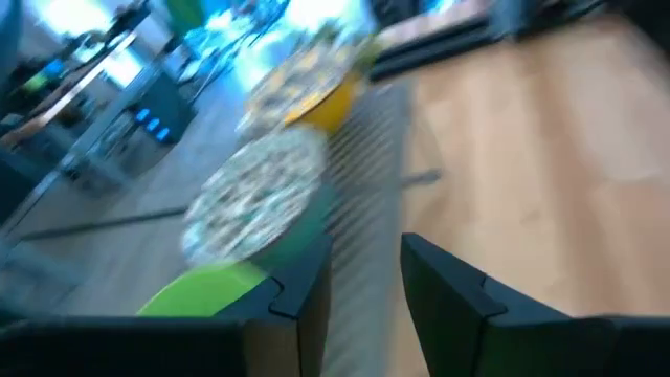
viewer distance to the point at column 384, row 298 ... 0.20m.
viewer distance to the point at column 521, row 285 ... 0.29m.
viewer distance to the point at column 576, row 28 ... 0.45m.
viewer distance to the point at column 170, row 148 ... 3.20m.
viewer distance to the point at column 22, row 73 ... 2.80m.
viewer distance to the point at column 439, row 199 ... 0.39m.
